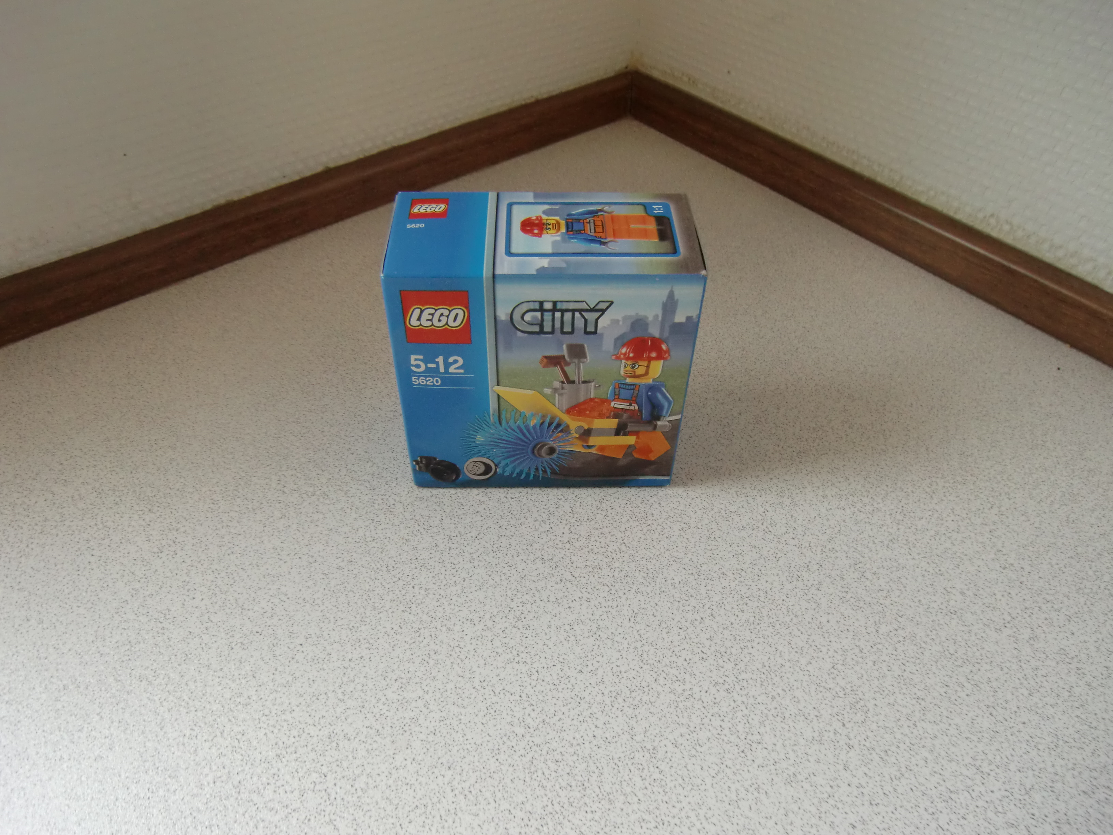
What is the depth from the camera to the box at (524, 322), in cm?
26.5
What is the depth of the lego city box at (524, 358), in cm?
26.5
